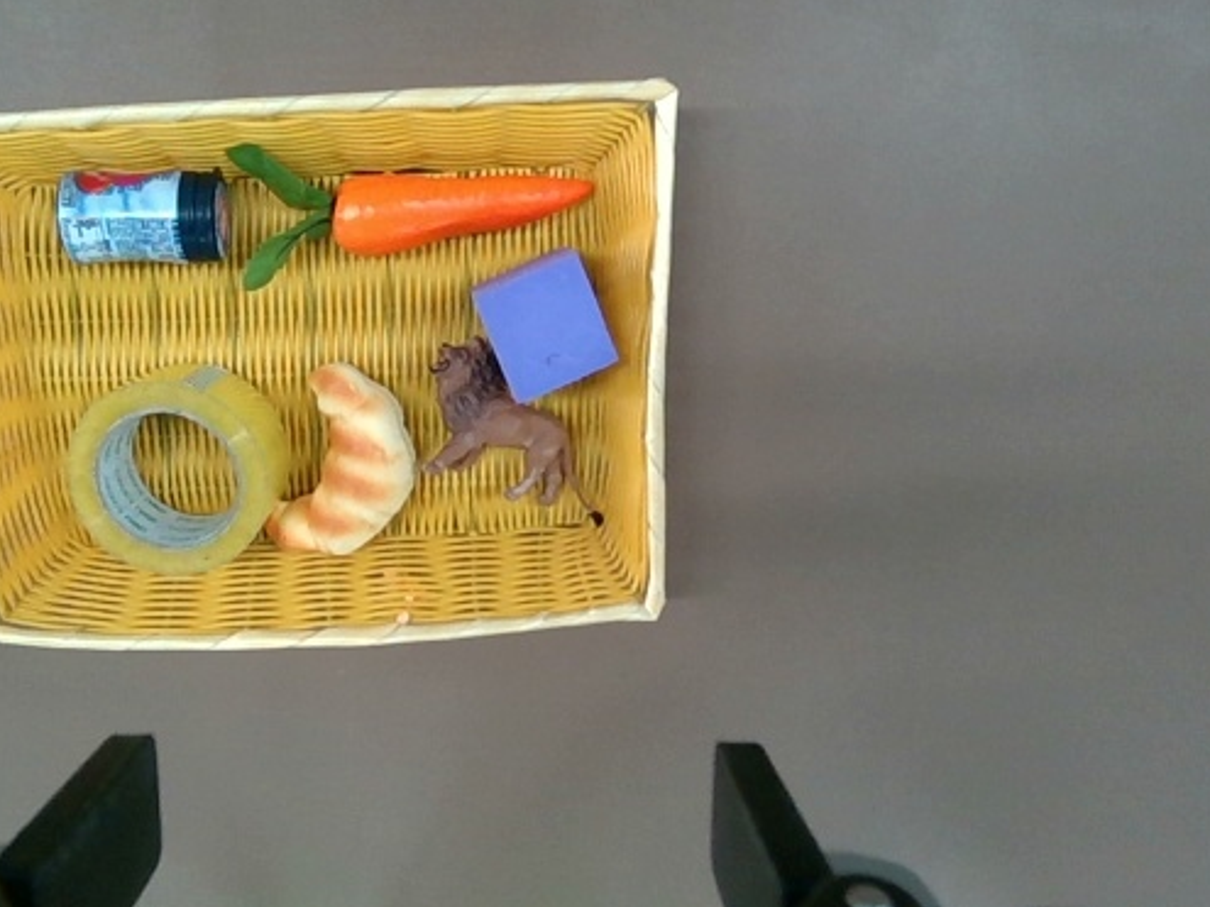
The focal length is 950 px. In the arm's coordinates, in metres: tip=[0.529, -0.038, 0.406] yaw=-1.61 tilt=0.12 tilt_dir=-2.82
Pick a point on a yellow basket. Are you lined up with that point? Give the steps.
Yellow basket: pixel (658, 343)
Going straight down, the gripper lands at: (451, 372)
Error right in the picture ≈ 0.109 m
Error up in the picture ≈ 0.019 m
Picture right, in the arm's axes = (cos(yaw), sin(yaw)) = (cos(-1.61), sin(-1.61)) = (-0.039, -0.999)
Picture up, in the arm's axes = (-sin(yaw), cos(yaw)) = (0.999, -0.039)
Move = error right × picture right + error up × picture up = 0.109 × (-0.039, -0.999) + 0.019 × (0.999, -0.039) = (0.015, -0.110) m
Goal = tip + move = (0.529, -0.038) + (0.015, -0.110) = (0.544, -0.148) m
Length of the move = √(0.015² + (-0.110)²) = 0.111 m
Lined up (within 0.02 m)? 0.111 ≥ 0.02, so no
